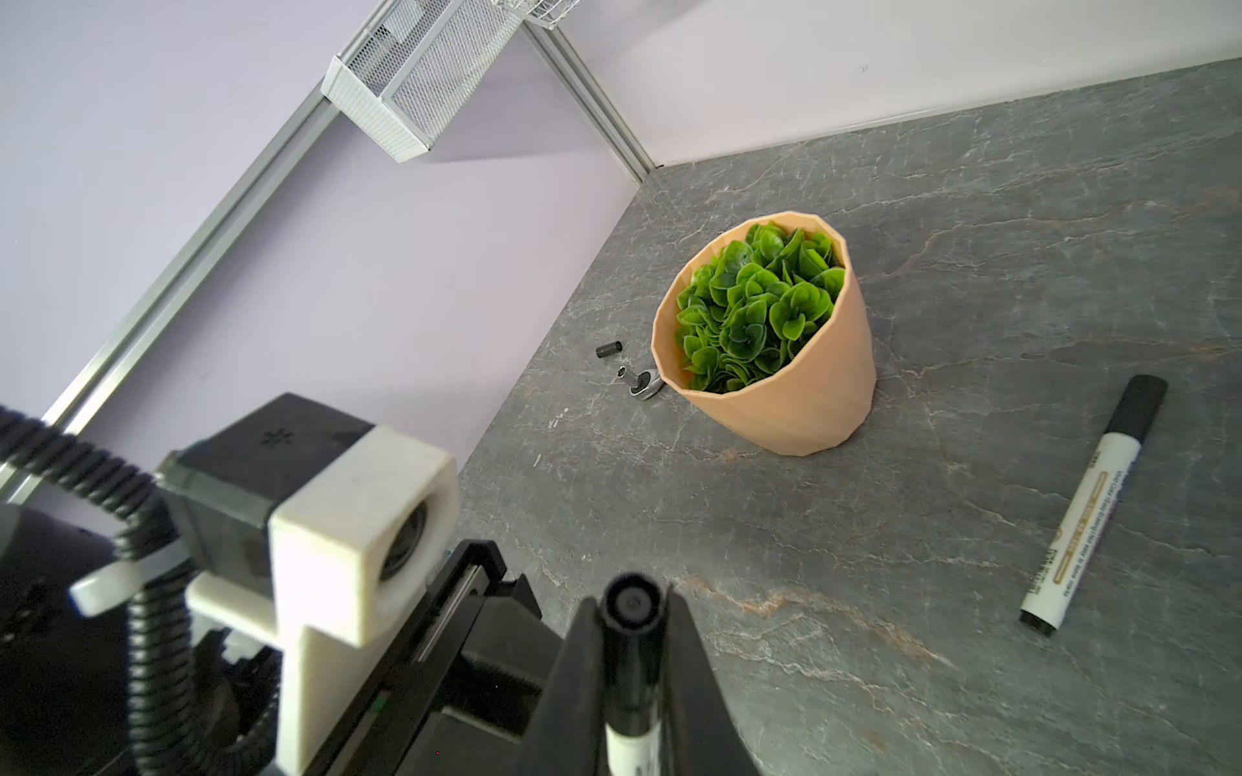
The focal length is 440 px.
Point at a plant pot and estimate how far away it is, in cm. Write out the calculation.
Location: (804, 408)
Endpoints: (657, 367), (865, 315)
Size in the image = sqrt((865 - 657)^2 + (367 - 315)^2) = 214 px
Physical size: about 13.2 cm
Distance = focal length * physical size / size in the image = 440 * 13.2 / 214 = 27.1 cm
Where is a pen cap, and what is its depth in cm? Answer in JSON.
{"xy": [1132, 418], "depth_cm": 22.2}
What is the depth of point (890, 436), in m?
0.302
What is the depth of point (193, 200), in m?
0.472
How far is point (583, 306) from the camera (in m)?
0.675
